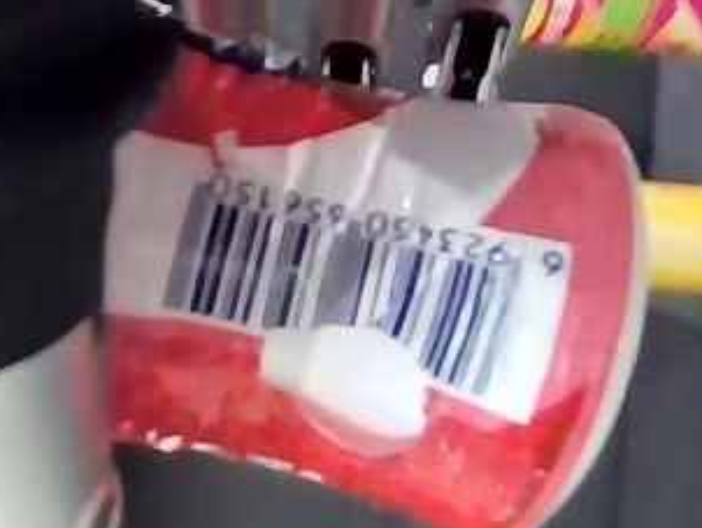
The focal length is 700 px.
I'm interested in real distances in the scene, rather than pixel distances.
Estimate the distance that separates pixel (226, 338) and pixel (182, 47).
1.6in.

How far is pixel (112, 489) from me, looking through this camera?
3.4in.

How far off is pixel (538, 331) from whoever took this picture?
3.7in.

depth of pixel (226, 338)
3.7in.

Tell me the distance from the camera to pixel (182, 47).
3.8in.

